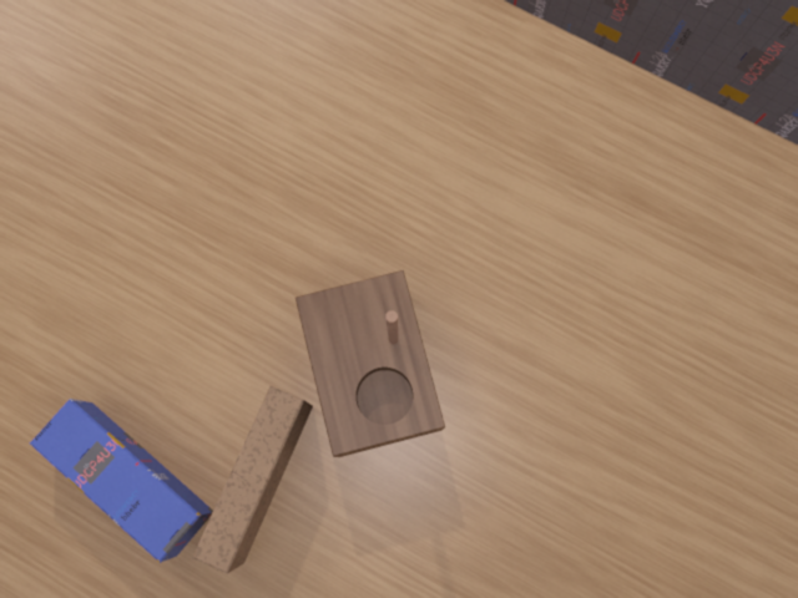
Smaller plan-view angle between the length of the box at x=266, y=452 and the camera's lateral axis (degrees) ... 67°
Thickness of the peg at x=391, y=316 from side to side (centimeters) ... 0.4 centimetres
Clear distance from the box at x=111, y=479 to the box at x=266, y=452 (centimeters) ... 0.6 centimetres
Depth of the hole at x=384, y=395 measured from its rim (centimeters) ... 1.2 centimetres
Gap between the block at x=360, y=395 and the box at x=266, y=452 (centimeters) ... 0.6 centimetres
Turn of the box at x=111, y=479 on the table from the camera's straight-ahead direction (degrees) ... 49°
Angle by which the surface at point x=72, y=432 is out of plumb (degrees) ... 90°
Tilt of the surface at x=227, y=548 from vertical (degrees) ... 89°
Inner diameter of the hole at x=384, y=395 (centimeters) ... 2.3 centimetres
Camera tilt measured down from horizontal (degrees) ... 78°
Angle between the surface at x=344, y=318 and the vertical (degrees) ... 90°
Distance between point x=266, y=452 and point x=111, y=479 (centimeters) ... 6.6 centimetres
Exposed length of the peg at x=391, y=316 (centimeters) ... 5.3 centimetres
